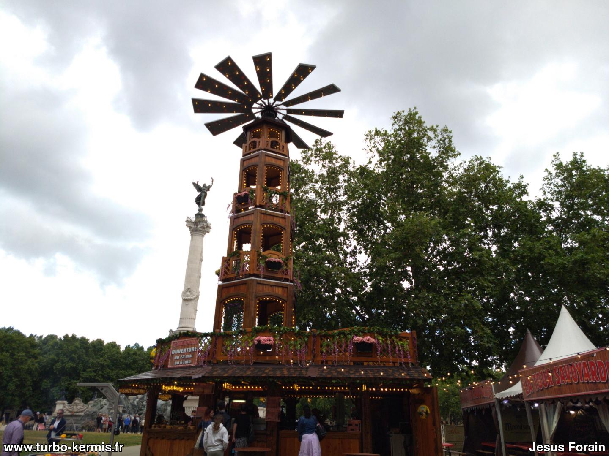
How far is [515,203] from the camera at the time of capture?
2675 centimetres

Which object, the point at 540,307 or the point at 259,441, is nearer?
the point at 259,441

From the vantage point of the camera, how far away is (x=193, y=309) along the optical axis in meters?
44.1

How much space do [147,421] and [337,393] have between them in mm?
7931

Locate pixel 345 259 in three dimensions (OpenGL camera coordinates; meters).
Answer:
(2.95, -2.31, -28.91)

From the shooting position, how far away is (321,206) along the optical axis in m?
30.0

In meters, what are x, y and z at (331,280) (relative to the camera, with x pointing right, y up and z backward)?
(1.71, -3.33, -25.45)

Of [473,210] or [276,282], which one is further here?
[473,210]

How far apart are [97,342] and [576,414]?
7480cm

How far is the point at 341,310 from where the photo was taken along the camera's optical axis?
84.9ft

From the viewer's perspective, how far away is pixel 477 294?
24.3 metres

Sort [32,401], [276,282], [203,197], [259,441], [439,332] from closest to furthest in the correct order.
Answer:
[259,441] → [276,282] → [439,332] → [203,197] → [32,401]

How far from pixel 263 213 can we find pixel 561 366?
46.9 ft

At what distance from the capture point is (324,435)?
428 inches

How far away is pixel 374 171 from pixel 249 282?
1639cm

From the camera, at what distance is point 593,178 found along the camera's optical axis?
25.9m

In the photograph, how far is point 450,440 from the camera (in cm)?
2864

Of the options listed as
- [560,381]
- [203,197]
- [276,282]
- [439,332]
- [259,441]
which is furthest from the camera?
[203,197]

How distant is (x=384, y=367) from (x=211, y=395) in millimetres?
6602

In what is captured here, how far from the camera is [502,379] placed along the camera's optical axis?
56.2 feet

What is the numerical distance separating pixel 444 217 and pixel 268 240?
507 inches

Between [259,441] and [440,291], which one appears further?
[440,291]

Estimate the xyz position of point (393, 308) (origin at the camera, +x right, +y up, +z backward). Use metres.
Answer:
(5.73, -5.18, -25.70)
